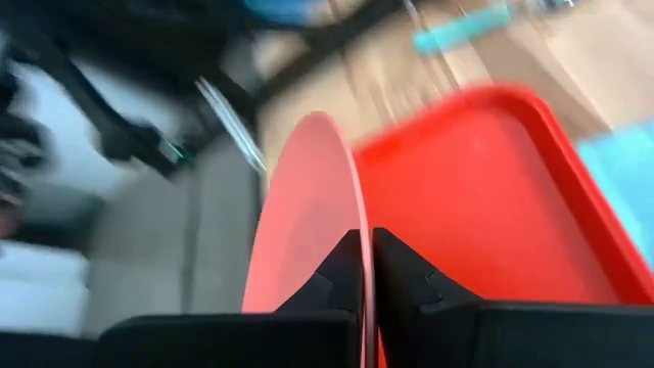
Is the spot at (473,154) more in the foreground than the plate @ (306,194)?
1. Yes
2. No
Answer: 2
